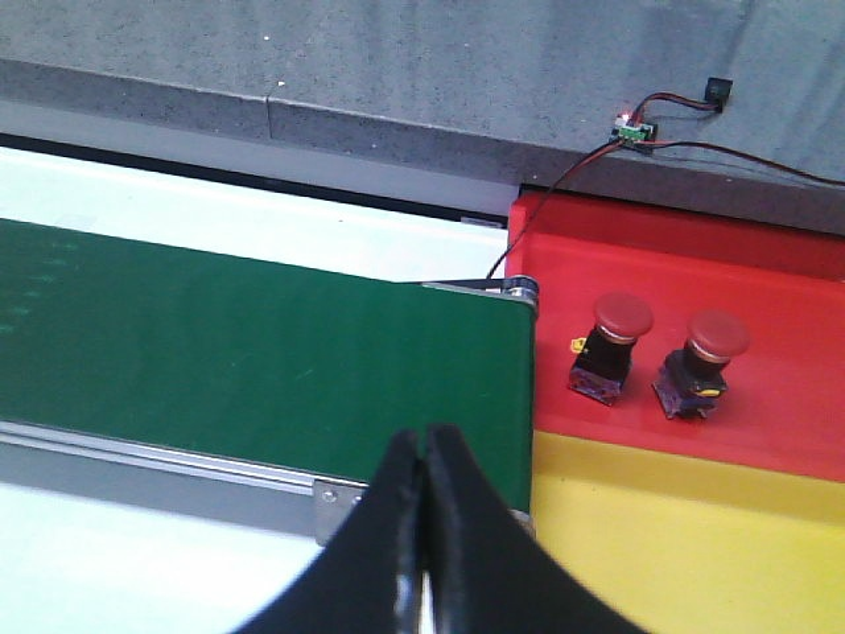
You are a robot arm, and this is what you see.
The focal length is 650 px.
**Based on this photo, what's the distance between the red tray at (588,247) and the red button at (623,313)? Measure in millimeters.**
Around 175 millimeters.

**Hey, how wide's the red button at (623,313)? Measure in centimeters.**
The red button at (623,313): about 3.7 centimeters.

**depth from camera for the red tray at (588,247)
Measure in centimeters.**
58.2 centimeters.

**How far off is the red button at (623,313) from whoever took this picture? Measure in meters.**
Its depth is about 0.417 meters.

